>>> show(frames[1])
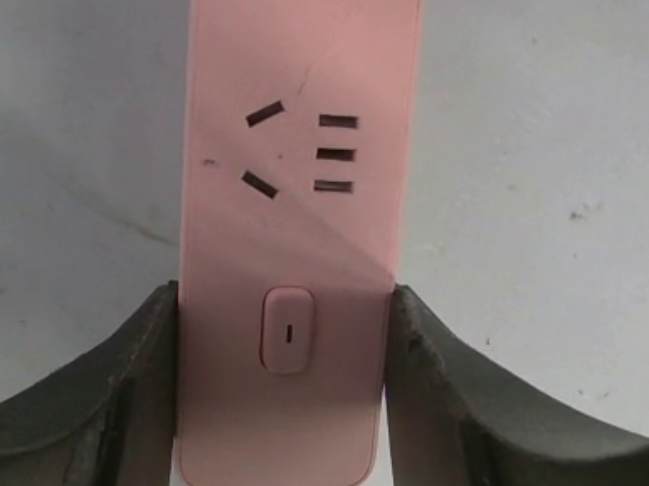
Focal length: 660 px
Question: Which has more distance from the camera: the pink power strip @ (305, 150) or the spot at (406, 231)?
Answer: the spot at (406, 231)

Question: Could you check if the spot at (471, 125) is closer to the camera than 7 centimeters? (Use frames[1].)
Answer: no

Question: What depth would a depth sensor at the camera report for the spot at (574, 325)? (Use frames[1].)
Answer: ~18.1 centimeters

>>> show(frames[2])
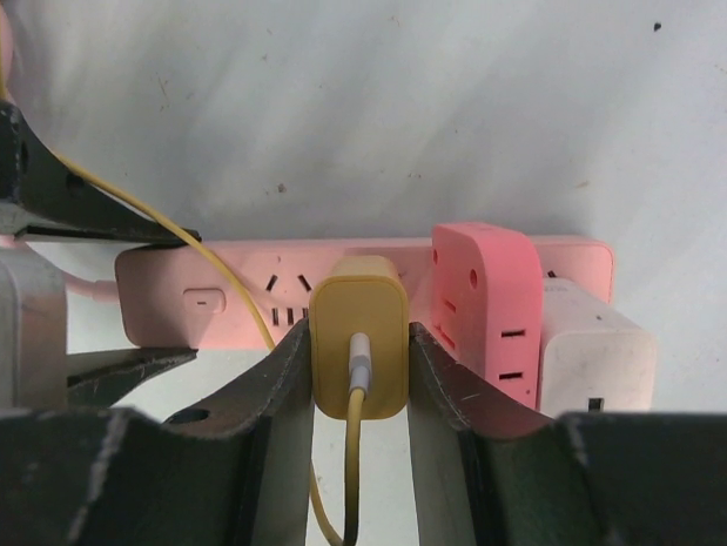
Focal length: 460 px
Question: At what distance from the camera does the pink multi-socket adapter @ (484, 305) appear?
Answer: ~12.7 centimeters

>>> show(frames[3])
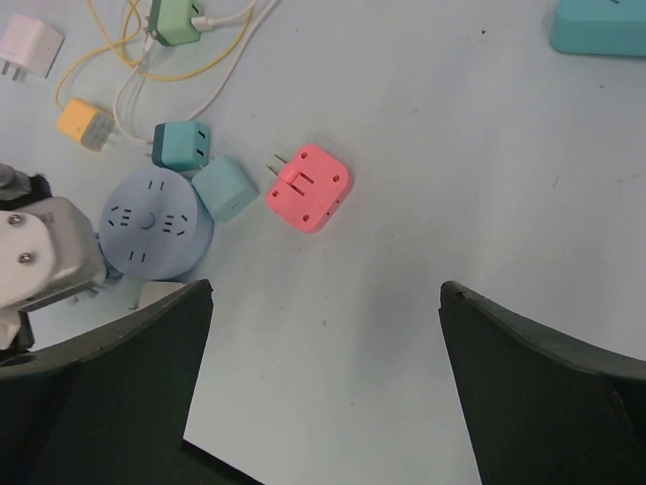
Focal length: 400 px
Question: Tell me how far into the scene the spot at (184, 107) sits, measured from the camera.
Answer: ~39.5 centimeters

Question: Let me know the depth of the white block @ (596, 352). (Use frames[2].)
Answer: ~13.2 centimeters

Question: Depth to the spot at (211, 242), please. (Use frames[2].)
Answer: ~19.5 centimeters

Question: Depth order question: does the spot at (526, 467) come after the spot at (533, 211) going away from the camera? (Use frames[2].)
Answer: no

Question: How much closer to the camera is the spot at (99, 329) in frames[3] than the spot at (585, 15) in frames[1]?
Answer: 6.4 centimeters

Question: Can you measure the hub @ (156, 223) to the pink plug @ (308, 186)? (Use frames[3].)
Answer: ~13.8 centimeters

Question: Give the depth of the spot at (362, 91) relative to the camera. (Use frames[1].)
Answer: ~13.0 centimeters

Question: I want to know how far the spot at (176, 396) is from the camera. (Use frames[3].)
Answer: ~11.6 centimeters

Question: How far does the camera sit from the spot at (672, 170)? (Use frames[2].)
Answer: ~19.5 centimeters

